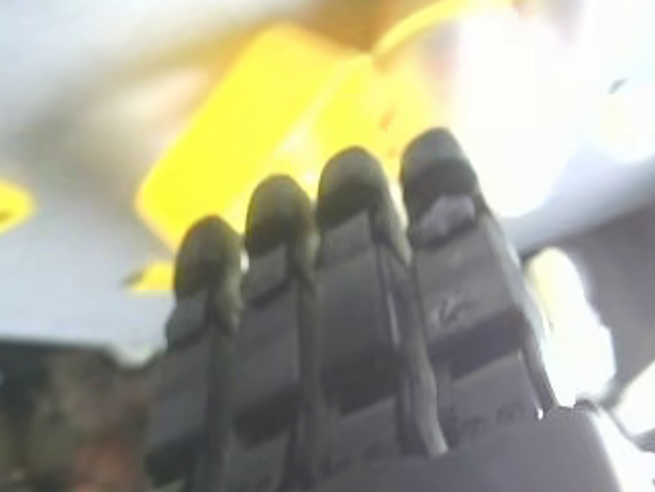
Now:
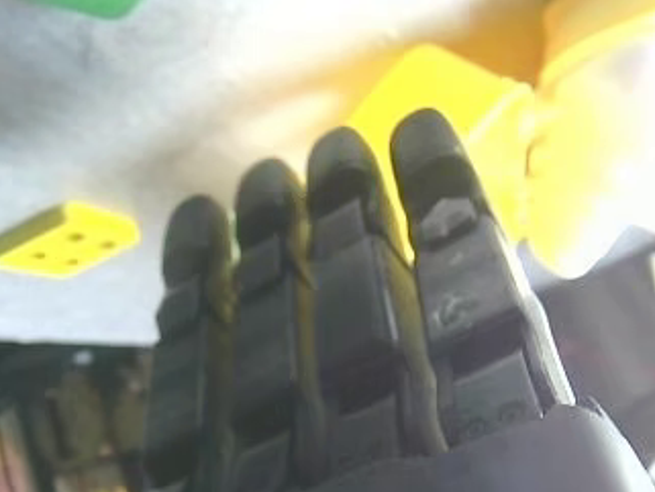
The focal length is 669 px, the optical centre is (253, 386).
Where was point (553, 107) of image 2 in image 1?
[392, 79]
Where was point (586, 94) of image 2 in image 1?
[416, 67]
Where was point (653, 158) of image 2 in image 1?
[476, 122]
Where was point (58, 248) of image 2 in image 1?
out of view
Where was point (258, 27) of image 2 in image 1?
out of view
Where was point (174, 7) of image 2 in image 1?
out of view
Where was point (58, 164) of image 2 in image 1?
out of view
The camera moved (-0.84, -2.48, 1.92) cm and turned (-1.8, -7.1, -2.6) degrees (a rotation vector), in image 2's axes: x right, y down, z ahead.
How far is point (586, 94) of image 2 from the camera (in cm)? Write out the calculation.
Match in image 1: (416, 67)
Lens distortion: small
With the camera's turn undone = (416, 67) rotated by (1.8, 7.1, 2.6) degrees = (526, 37)
Parallax in x = 526 - 586 = -60 px
Pixels from centre = 526 - 253 = 273 px
Depth = (focal length * move right - pixels from centre * move ahead) / parallax = (669 * (-0.84) - 273 * 1.92) / (-60) = (-561.96 - 524.16) / (-60) = -1086.12 / (-60) = 18.1 cm
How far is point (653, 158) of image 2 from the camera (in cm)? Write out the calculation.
Match in image 1: (476, 122)
Lens distortion: small
With the camera's turn undone = (476, 122) rotated by (1.8, 7.1, 2.6) degrees = (590, 96)
Parallax in x = 590 - 653 = -63 px
Pixels from centre = 590 - 253 = 337 px
Depth = (focal length * move right - pixels from centre * move ahead) / parallax = (669 * (-0.84) - 337 * 1.92) / (-63) = (-561.96 - 647.04) / (-63) = -1209 / (-63) = 19.2 cm
